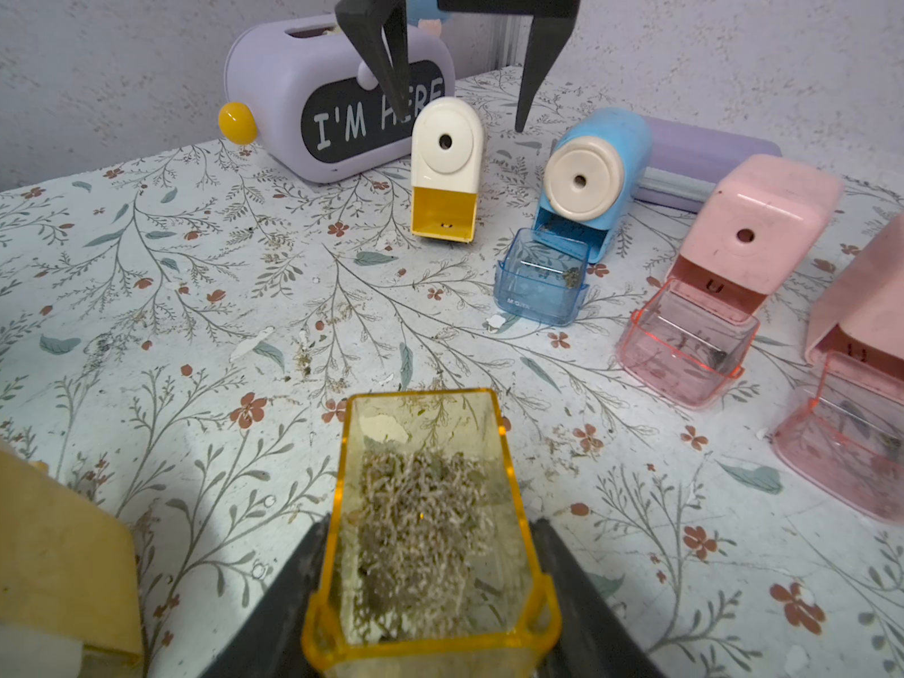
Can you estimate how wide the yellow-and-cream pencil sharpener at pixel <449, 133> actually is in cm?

4.5 centimetres

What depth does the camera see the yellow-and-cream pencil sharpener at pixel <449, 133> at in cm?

22.8 centimetres

